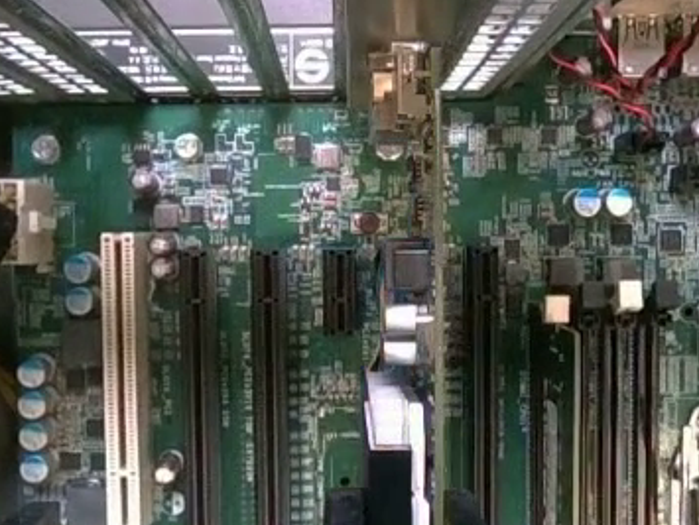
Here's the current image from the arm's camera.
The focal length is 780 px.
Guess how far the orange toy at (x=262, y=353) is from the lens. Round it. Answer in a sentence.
I can't spot any orange toy.

Point to the motherboard, then give the depth in millimeters.
(x=268, y=229), 226 mm

